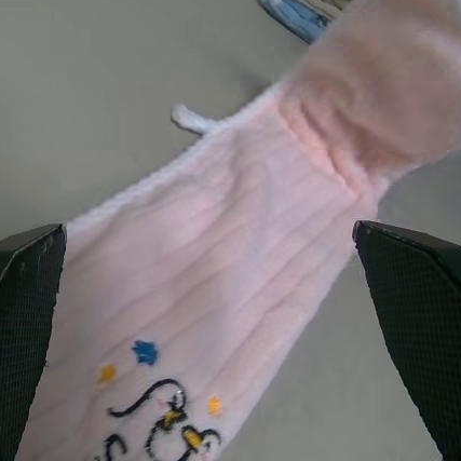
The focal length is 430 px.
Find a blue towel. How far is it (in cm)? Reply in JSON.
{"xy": [301, 21], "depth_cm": 47.0}
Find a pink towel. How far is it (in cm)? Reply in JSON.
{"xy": [198, 274], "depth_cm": 22.8}
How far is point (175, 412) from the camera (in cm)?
18.2
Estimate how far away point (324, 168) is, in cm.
31.8
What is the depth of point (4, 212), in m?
0.215
